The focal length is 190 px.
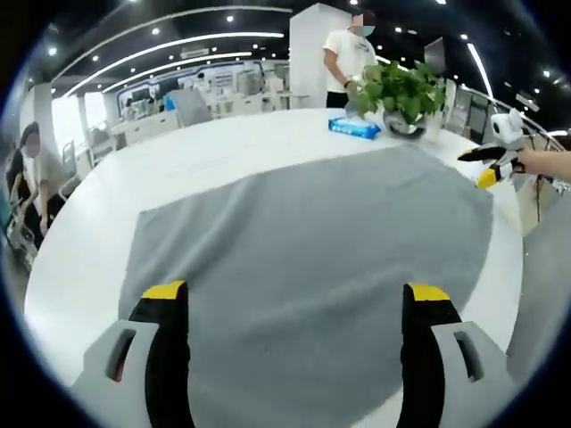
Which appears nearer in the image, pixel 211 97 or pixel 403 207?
pixel 403 207

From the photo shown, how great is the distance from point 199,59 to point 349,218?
573.0 centimetres

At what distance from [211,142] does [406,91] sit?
25.93 inches

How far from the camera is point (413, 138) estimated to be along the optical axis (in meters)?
0.58

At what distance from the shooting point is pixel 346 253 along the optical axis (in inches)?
7.12

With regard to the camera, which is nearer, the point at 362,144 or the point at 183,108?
the point at 362,144

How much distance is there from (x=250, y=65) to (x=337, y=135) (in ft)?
16.75

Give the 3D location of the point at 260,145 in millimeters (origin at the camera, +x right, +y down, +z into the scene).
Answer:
(-81, -154, 451)

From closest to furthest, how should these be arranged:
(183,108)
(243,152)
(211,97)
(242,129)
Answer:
(243,152) < (242,129) < (183,108) < (211,97)

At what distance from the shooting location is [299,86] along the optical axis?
3.14 m

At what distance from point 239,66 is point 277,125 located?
496.0 centimetres

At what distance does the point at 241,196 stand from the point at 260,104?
8.766 feet

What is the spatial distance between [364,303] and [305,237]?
0.09 m

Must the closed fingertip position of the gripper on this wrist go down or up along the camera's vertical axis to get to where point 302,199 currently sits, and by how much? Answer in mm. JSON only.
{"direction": "up", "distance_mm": 62}

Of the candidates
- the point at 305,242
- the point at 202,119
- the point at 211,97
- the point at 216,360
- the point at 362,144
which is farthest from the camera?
the point at 211,97

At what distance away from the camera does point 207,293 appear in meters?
0.14

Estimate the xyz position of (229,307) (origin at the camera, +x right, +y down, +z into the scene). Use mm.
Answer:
(-51, 82, 134)

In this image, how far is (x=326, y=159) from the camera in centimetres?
37.6

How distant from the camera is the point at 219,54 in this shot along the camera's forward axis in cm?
353.7

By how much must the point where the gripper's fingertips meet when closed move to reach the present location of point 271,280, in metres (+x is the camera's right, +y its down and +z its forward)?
(-0.016, 0.014, 0.033)

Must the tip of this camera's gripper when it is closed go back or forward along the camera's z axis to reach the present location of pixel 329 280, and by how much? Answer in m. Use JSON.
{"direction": "forward", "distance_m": 0.033}

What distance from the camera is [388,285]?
0.483 feet

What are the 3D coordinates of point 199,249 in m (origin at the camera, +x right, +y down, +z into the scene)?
(-0.100, 0.045, 0.183)

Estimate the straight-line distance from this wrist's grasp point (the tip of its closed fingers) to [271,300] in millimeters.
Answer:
34

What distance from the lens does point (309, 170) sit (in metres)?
0.33

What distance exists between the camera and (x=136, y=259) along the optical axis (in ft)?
0.53

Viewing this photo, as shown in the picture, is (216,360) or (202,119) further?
(202,119)
